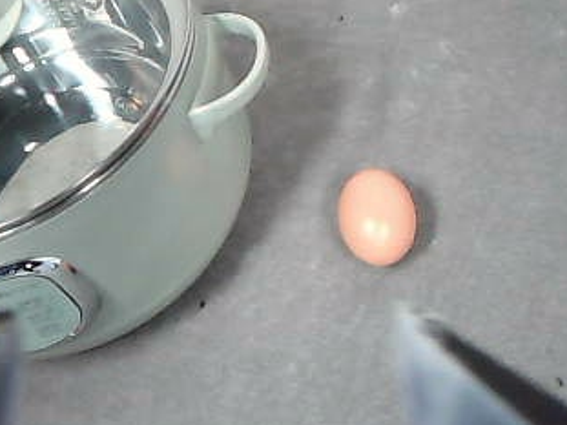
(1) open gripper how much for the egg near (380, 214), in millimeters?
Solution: My estimate is 45 mm.
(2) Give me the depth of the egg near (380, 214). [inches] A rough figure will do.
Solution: 17 in.
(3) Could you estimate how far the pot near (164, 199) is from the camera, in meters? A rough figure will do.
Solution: Estimated at 0.41 m.
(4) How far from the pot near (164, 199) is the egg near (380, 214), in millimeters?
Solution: My estimate is 118 mm.
